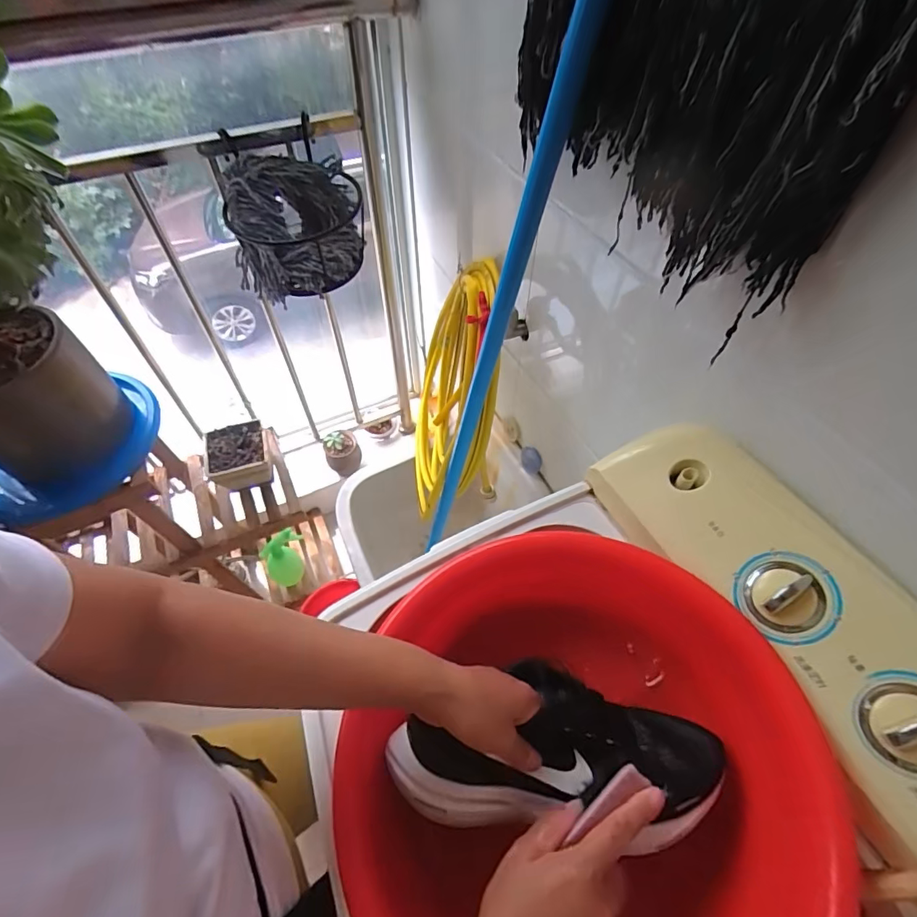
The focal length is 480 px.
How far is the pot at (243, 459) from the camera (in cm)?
100.4
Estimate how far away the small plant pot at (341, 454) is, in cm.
134.5
